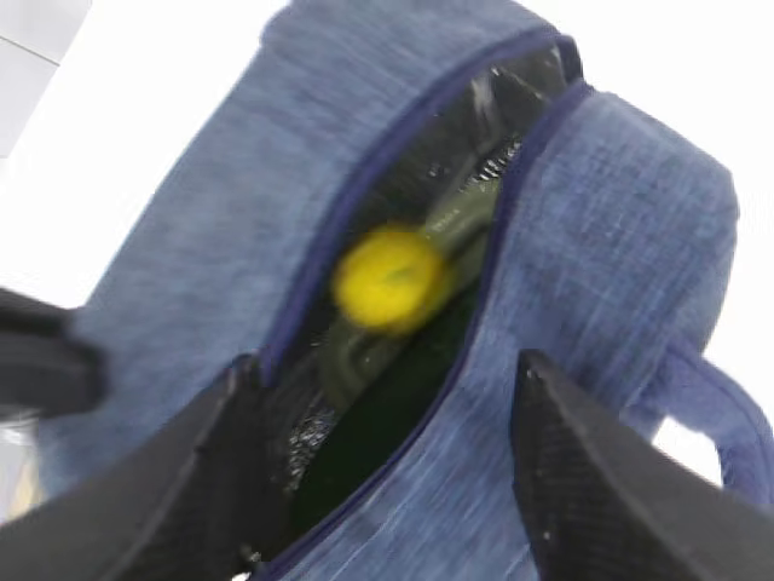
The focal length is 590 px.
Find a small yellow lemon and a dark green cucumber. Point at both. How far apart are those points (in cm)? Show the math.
Small yellow lemon: pixel (387, 277), depth ≈ 15.3 cm
Dark green cucumber: pixel (465, 218), depth ≈ 15.6 cm
Offset across the image ≈ 2.6 cm
Depth offset = 15.6 - 15.3 = 0.3 cm
Total distance = √(offset across the image² + depth offset²) = √(2.6² + 0.3²) = 2.6 cm
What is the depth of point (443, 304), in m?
0.156
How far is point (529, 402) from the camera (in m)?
0.103
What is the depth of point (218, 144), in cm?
14.9
